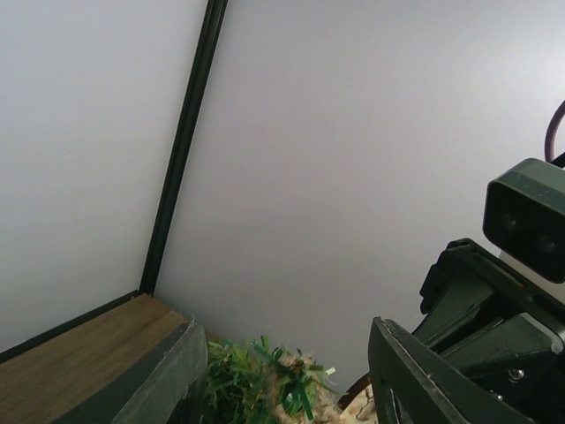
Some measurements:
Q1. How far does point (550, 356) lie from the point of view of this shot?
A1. 14.7 centimeters.

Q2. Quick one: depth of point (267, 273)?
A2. The depth is 82.0 centimeters.

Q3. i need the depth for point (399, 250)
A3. 69.9 centimeters or so.

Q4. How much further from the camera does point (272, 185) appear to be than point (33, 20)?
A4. It's 31.5 centimeters deeper.

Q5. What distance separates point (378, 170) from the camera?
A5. It's 69.1 centimeters away.

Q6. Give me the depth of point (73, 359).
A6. Estimated at 63.8 centimeters.

